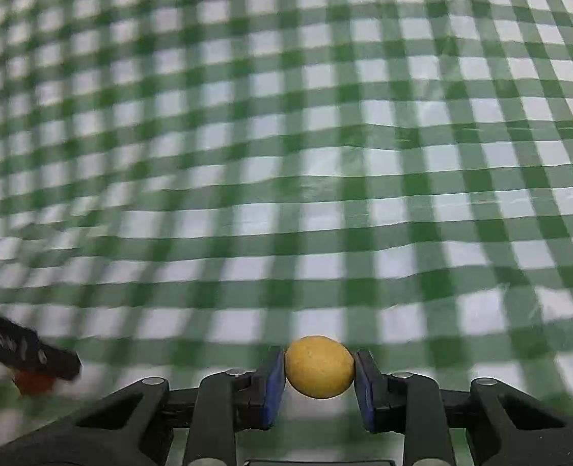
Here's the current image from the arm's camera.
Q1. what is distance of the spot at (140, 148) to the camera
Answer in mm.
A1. 455mm

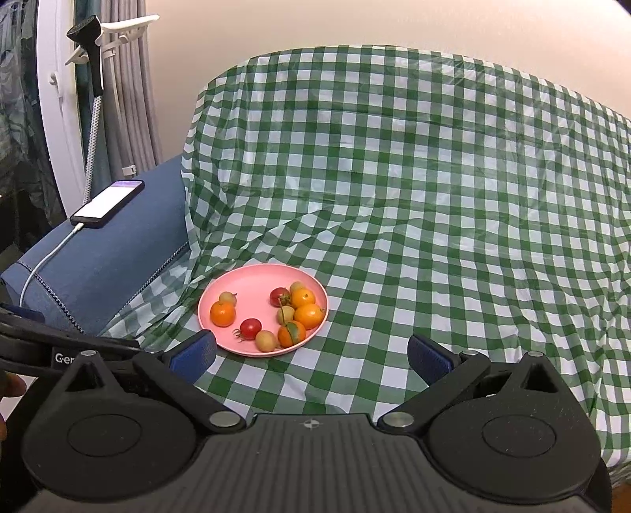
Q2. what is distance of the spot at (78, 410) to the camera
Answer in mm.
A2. 46mm

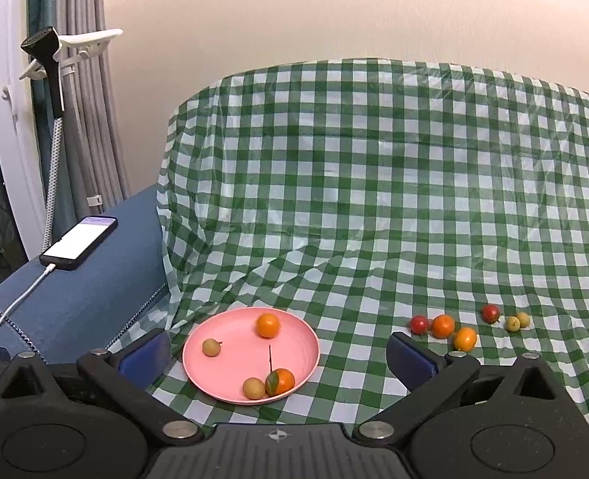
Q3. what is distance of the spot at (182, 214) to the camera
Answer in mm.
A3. 667mm

